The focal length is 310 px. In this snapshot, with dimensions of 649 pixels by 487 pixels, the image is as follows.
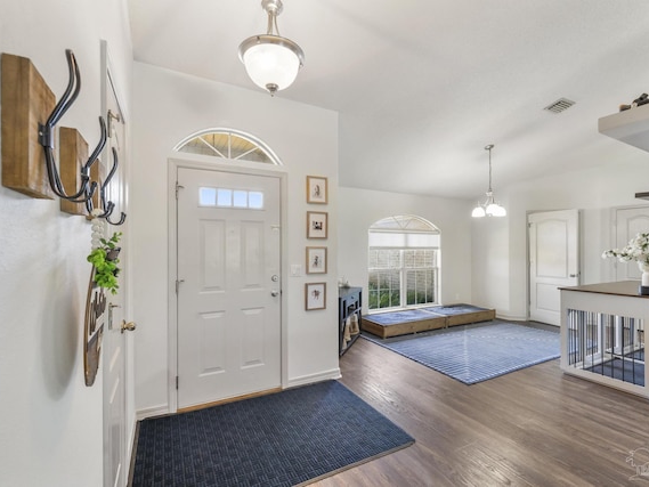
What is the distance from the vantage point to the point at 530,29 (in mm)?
2466

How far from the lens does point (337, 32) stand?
2.32 metres

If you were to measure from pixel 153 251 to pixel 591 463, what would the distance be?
3.42m

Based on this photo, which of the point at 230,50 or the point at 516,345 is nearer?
the point at 230,50

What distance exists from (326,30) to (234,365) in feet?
9.30

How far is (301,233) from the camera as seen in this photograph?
309 cm

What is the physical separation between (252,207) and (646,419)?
371 cm

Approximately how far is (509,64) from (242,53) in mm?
2526

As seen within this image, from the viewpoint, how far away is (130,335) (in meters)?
2.26

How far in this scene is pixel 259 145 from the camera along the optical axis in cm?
296

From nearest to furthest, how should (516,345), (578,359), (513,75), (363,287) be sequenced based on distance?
(513,75), (578,359), (516,345), (363,287)

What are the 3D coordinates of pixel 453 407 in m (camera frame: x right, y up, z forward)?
(1.12, -1.42, 2.71)

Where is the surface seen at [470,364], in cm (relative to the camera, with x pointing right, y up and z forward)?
(172, -142, 368)

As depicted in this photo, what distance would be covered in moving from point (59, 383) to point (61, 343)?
95 millimetres

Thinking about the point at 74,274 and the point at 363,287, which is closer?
the point at 74,274

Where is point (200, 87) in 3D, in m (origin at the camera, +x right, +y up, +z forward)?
(-1.06, 1.34, 2.68)

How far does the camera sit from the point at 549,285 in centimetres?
558

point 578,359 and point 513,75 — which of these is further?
point 578,359

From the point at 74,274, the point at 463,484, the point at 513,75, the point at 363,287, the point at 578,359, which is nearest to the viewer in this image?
the point at 74,274

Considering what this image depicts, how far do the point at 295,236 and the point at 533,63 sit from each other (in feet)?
8.92

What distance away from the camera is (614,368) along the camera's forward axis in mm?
3436

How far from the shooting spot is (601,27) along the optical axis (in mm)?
2537

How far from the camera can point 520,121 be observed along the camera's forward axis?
12.7ft
